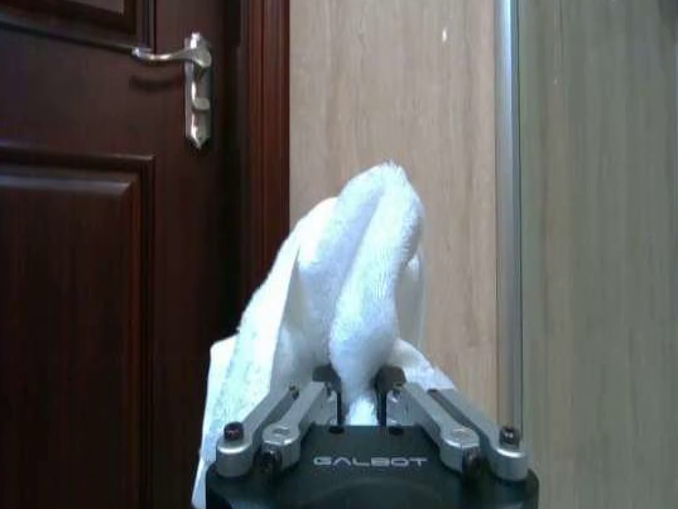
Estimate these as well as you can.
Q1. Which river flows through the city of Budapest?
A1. The Danube

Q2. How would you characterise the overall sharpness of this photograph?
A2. Slightly soft, but reasonably clear

Q3. 50 centimetres: is the towel located at (344, 289) farther than that from the camera? Write 1 for yes and 0 for no.
A3. 0

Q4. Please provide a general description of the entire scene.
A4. A black and silver gripper holds a bunched, fluffy white cloth in the centre of the view. Behind it, on the left, is a dark reddish-brown door with a silver handle. On the right are light wood-grain panels divided by a vertical metallic strip.

Q5. How far does the towel located at (344, 289) sit from pixel (659, 245)?
A5. Around 138.4 centimetres.

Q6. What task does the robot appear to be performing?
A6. The robot appears to be gripping and holding up a piece of white cloth.

